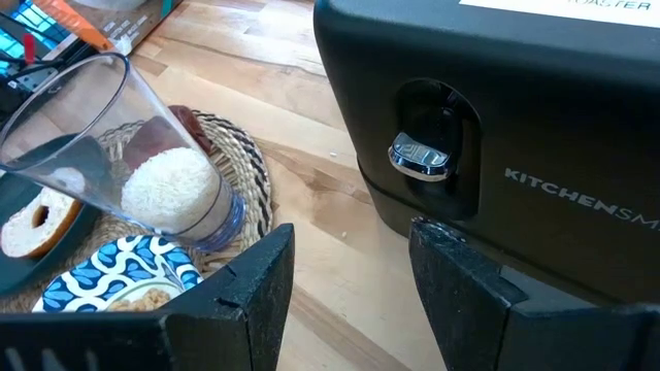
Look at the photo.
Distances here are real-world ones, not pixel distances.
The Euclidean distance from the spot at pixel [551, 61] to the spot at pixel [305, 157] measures 23.8 centimeters.
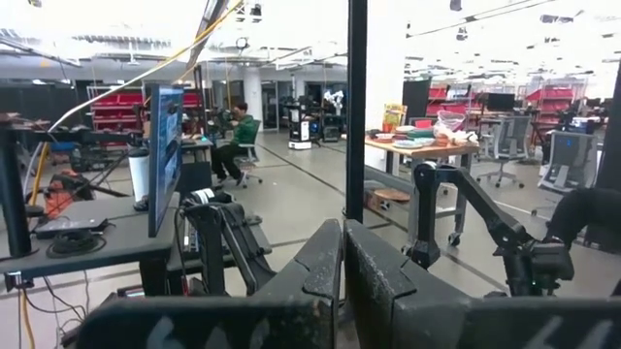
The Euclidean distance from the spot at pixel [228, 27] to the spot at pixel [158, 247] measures 450.8 centimeters.
